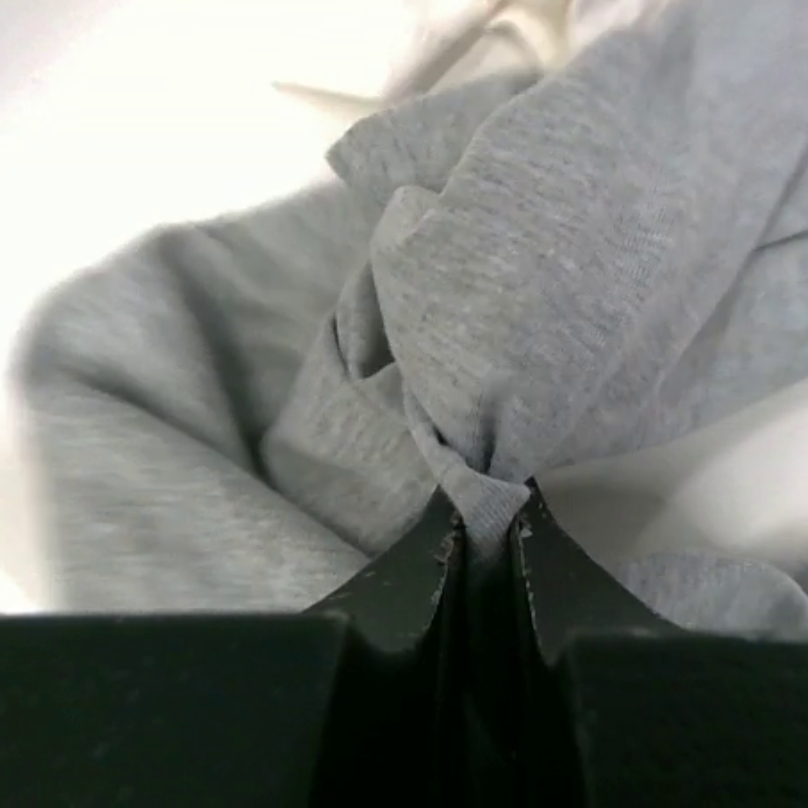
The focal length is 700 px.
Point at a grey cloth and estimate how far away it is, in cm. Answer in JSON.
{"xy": [553, 272], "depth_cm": 13.6}
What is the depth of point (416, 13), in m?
0.20
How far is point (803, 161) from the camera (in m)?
0.17
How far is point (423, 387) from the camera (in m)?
0.13
